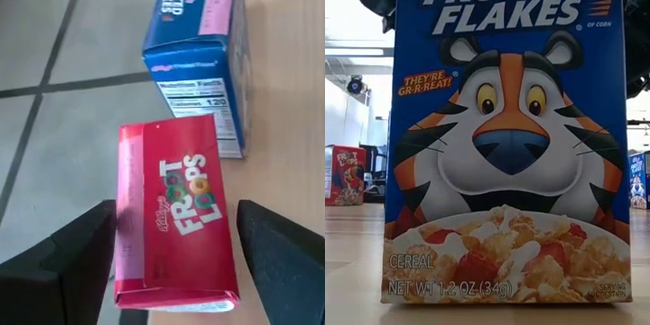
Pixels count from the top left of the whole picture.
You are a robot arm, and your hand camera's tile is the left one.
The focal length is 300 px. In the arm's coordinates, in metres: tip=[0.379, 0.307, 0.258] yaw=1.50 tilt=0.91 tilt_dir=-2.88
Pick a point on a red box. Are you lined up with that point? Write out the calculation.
Red box: pixel (175, 215)
Going straight down, the gripper lands at: (181, 215)
Offset right in the image ≈ 0.001 m
Offset up in the image ≈ -0.003 m
Image right, in the arm's axes = (cos(yaw), sin(yaw)) = (cos(1.50), sin(1.50)) = (0.071, 0.997)
Image up, in the arm's axes = (-sin(yaw), cos(yaw)) = (-0.997, 0.071)
Move = offset right * image right + offset up * image up = 0.001 * (0.071, 0.997) + (-0.003) * (-0.997, 0.071) = (0.003, 0.001) m
Goal = tip + move = (0.379, 0.307) + (0.003, 0.001) = (0.382, 0.308) m
Length of the move = sqrt(0.003^2 + 0.001^2) = 0.003 m
Lined up (within 0.02 m)? 0.003 < 0.02, so yes
